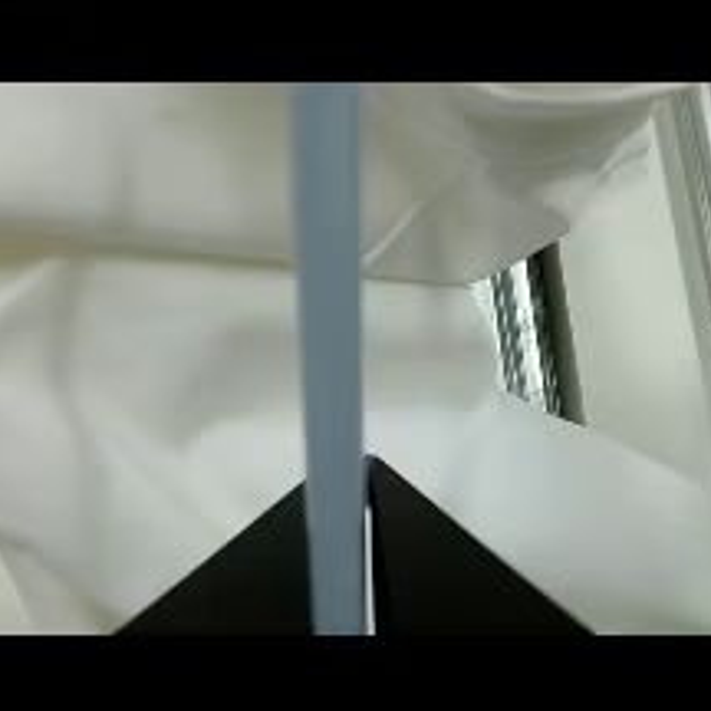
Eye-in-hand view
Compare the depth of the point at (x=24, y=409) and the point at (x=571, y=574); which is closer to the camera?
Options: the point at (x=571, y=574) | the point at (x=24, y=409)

the point at (x=24, y=409)

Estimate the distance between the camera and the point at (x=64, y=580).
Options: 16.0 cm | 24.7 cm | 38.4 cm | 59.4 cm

24.7 cm

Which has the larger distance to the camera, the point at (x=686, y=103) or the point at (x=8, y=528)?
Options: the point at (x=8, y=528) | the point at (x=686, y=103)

the point at (x=686, y=103)

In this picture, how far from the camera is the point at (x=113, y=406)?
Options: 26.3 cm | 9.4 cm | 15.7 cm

26.3 cm

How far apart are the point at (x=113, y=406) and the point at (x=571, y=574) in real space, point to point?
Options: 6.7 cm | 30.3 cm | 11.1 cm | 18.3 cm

18.3 cm

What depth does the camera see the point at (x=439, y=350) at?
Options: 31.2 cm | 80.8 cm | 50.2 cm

31.2 cm

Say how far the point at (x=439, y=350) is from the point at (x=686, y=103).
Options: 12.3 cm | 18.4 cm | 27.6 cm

18.4 cm

